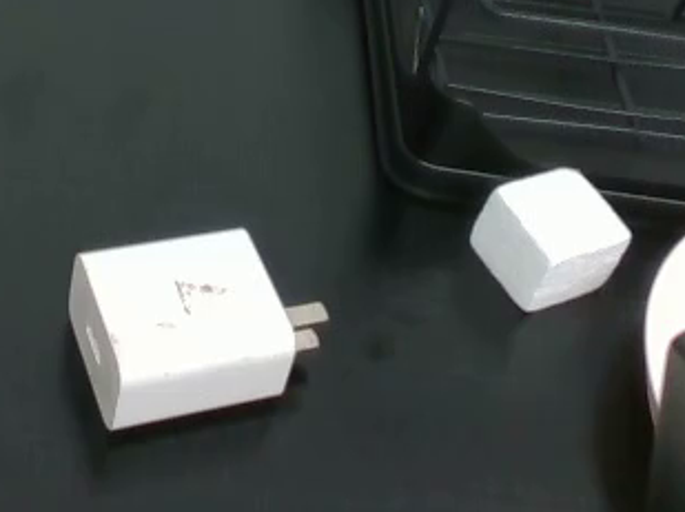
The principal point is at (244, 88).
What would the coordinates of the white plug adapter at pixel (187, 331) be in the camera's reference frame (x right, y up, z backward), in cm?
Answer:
[-1.6, -6.6, -36.7]
